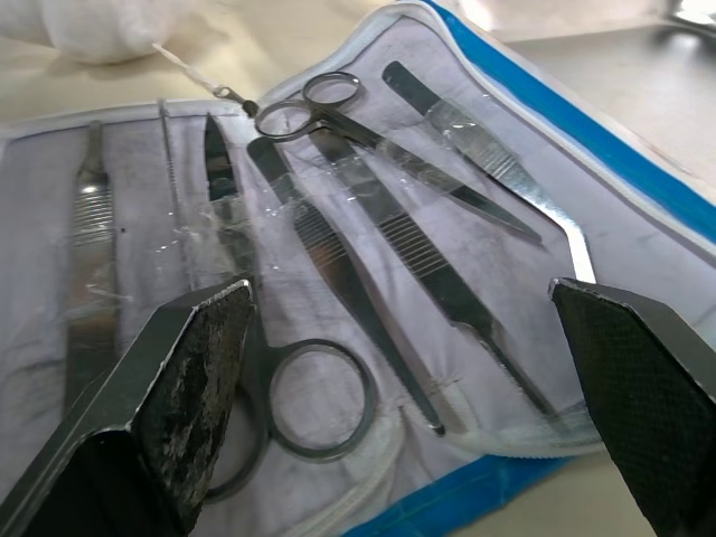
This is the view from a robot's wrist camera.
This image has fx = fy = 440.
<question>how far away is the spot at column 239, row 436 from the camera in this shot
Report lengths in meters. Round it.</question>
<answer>0.08 m</answer>
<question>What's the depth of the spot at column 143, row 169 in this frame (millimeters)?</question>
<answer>133 mm</answer>
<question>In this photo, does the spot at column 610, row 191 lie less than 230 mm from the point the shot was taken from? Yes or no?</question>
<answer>Yes</answer>
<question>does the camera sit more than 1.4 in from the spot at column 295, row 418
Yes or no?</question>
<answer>Yes</answer>
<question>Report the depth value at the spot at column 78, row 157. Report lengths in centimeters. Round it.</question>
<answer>14 cm</answer>
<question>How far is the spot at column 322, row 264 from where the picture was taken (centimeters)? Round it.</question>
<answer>11 cm</answer>
